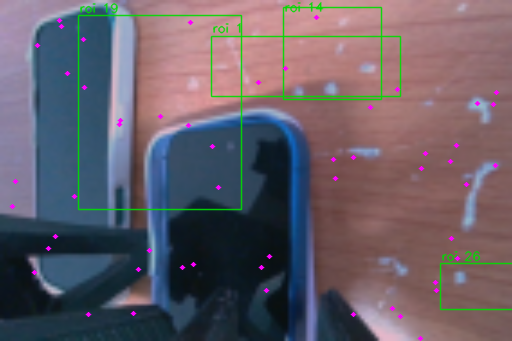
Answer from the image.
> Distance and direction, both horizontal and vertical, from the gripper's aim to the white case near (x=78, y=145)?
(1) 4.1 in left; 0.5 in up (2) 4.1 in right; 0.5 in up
(1)
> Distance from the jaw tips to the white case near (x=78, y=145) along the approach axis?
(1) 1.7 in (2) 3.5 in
(2)
